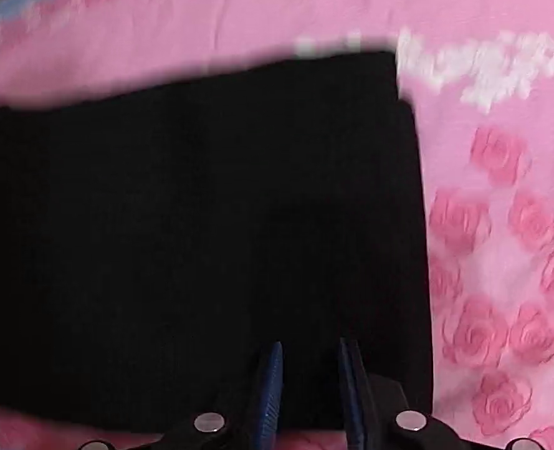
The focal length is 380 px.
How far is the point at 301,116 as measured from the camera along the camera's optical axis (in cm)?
18.2

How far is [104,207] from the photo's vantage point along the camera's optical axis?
191 mm

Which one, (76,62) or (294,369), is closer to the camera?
(294,369)

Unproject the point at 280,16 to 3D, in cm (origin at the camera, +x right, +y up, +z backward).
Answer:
(0.0, 16.2, -26.8)

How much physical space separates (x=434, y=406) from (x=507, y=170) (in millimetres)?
130

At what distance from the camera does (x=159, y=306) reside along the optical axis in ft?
0.566

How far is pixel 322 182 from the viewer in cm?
17.1

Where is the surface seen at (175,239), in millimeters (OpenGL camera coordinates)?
(-49, -6, -179)

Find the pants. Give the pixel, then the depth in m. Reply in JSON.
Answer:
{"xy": [186, 231], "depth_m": 0.179}

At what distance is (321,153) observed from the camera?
175 mm

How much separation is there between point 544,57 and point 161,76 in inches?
11.19

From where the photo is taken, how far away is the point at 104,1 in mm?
354

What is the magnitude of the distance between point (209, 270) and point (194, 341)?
0.033 metres

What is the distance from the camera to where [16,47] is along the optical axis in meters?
0.383

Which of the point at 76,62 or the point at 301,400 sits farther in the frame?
the point at 76,62

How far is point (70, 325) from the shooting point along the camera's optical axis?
0.178 m

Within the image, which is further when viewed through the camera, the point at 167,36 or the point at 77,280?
the point at 167,36

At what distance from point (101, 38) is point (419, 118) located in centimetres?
30.6
